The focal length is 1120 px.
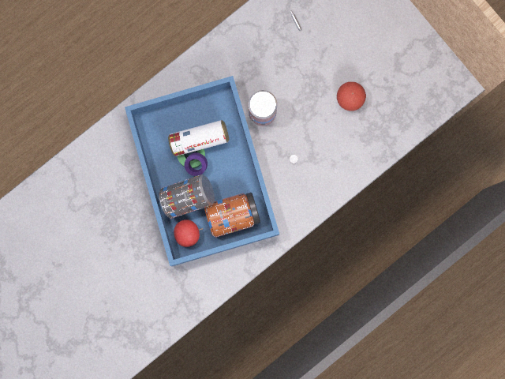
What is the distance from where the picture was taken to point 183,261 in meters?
2.544

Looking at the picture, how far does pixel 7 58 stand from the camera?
11.402 feet

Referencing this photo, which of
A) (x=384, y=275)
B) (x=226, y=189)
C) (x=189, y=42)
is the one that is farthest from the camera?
(x=189, y=42)

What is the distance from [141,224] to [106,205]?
0.312 ft

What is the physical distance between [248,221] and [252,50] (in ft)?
1.371

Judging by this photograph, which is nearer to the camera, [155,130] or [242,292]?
[155,130]

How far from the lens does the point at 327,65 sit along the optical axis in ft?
8.715

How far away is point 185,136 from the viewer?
2566mm

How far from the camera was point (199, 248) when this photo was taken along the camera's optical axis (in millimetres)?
2619

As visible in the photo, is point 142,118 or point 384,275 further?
point 384,275

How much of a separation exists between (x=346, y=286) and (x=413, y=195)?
1.134 ft

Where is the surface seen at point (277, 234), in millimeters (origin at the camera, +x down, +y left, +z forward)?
(104, -57, 2572)

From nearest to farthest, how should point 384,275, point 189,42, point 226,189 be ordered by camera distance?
point 226,189 → point 384,275 → point 189,42

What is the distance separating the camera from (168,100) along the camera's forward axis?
2.591m

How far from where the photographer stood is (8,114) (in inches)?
136.25

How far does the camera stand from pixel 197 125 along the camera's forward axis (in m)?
2.642

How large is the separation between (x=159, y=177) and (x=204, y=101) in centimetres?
20.9

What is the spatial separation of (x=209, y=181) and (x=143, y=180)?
0.563 feet

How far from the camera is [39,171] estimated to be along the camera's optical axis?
263.7 centimetres

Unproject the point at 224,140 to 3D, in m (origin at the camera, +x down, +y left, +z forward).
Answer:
(-0.113, 0.064, 2.567)

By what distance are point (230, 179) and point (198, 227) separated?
0.136 metres

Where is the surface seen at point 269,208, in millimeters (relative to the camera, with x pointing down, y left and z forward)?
(44, -39, 2554)

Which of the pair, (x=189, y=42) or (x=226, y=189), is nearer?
(x=226, y=189)
